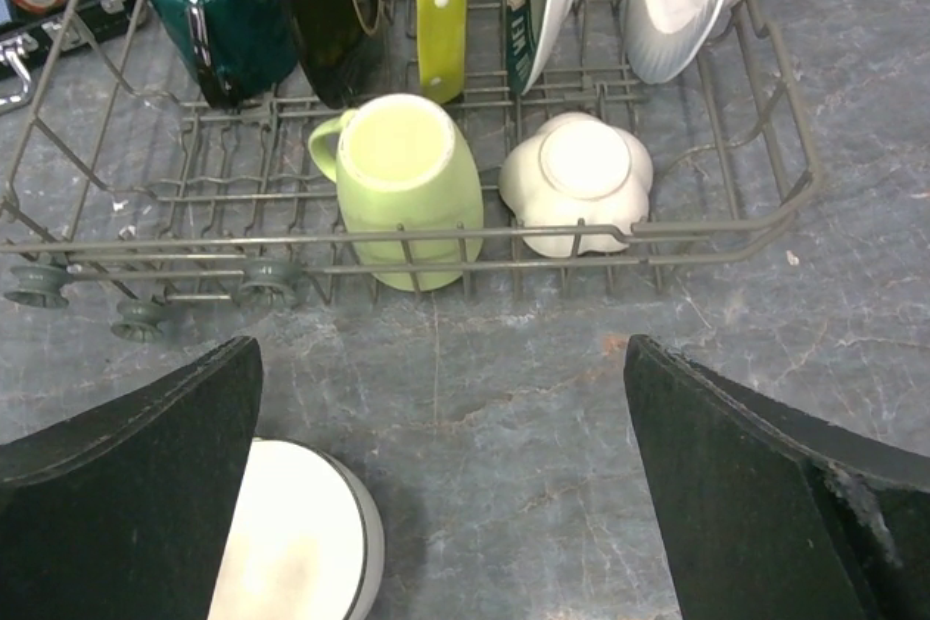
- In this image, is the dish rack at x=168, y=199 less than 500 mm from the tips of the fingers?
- yes
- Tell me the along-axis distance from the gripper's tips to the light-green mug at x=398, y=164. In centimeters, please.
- 15.5 cm more.
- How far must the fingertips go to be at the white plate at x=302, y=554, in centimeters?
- That's about 19.2 cm.
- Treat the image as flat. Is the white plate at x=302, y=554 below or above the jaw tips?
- In the image, the white plate at x=302, y=554 is below the jaw tips.
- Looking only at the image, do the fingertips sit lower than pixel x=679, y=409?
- No.
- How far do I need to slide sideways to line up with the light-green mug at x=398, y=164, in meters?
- Should be 0.023 m to the left.
